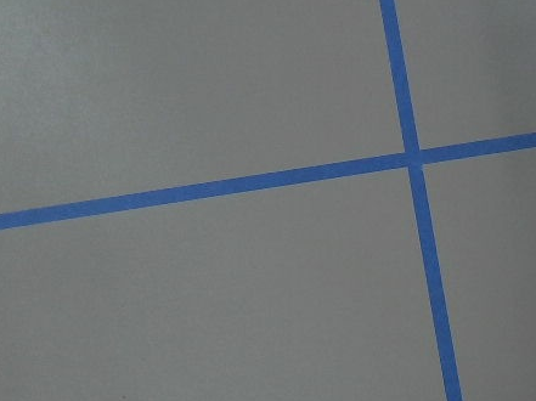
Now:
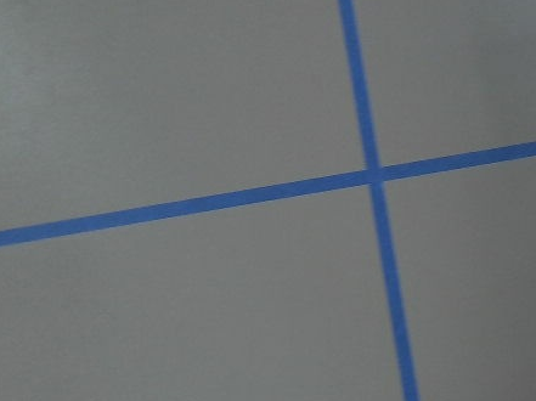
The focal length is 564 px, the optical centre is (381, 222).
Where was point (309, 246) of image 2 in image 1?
[347, 228]
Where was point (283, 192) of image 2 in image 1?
[321, 174]
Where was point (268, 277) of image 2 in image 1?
[305, 260]
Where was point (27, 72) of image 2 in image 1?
[63, 49]
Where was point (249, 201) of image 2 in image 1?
[287, 182]
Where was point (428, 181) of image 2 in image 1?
[468, 164]
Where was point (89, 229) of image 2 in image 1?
[125, 208]
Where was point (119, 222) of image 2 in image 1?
[156, 202]
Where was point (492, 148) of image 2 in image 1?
[534, 132]
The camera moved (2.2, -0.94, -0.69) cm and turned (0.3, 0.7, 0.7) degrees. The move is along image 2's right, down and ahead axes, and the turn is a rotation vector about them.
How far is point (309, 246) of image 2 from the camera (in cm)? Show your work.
Same point in image 1: (347, 228)
Lens distortion: small
Without the rotation = (347, 228) rotated by (-0.3, -0.7, -0.7) degrees = (340, 231)
Parallax in x = 340 - 309 = 31 px
Pixels from centre = 340 - 381 = -41 px
Depth = (focal length × move right - pixels from centre × move ahead) / parallax = (564 × 2.2 - (-41) × (-0.69)) / 31 = (1240.8 - 28.29) / 31 = 1212.51 / 31 = 39.1 cm
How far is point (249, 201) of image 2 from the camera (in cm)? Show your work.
Same point in image 1: (287, 182)
Lens distortion: small
Without the rotation = (287, 182) rotated by (-0.3, -0.7, -0.7) degrees = (279, 186)
Parallax in x = 279 - 249 = 30 px
Pixels from centre = 279 - 381 = -102 px
Depth = (focal length × move right - pixels from centre × move ahead) / parallax = (564 × 2.2 - (-102) × (-0.69)) / 30 = (1240.8 - 70.38) / 30 = 1170.42 / 30 = 39.0 cm
